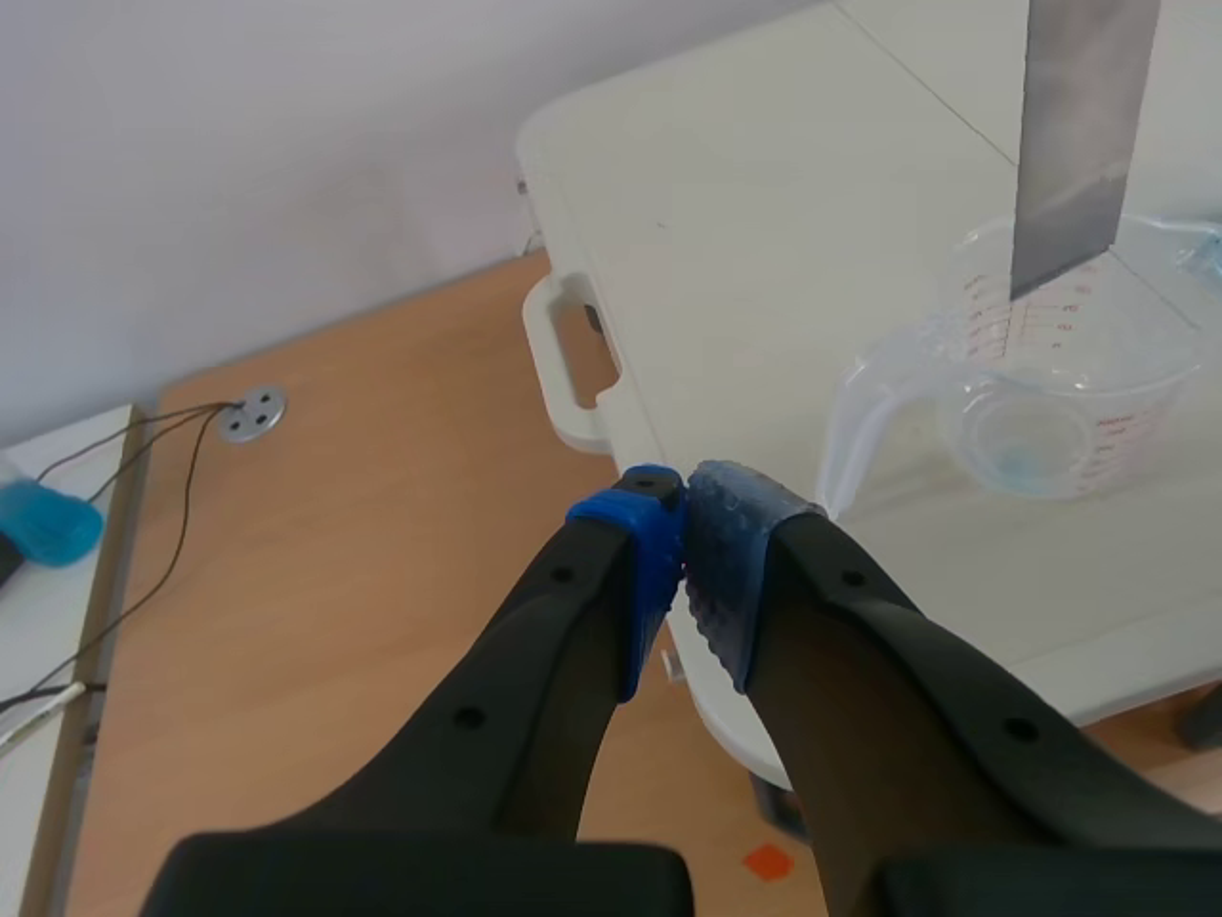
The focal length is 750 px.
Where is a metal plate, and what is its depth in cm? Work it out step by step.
Pixel: (249, 421)
Endpoints: (224, 439), (282, 392)
Size in the image = √((282 − 224)² + (439 − 392)²) = 75 px
Actual size ≈ 7.4 cm
Distance from the camera = focal length × actual size / size in the image = 750 × 7.4 / 75 = 74.0 cm
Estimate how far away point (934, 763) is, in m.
0.067
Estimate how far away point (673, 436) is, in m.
0.363
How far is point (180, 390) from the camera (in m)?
0.822
